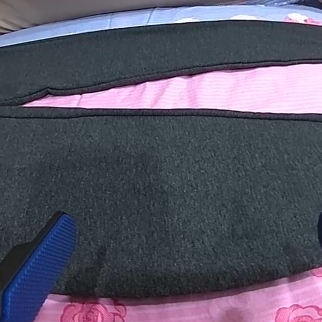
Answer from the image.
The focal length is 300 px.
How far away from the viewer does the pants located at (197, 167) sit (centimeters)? approximately 20.8 centimeters
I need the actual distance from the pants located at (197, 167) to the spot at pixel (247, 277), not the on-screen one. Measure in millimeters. approximately 87 millimeters
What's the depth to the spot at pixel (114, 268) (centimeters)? approximately 15.9 centimeters
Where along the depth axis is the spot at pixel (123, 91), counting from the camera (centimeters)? approximately 30.3 centimeters
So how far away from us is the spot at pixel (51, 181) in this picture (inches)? approximately 8.2 inches
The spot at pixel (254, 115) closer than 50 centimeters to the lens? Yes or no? yes
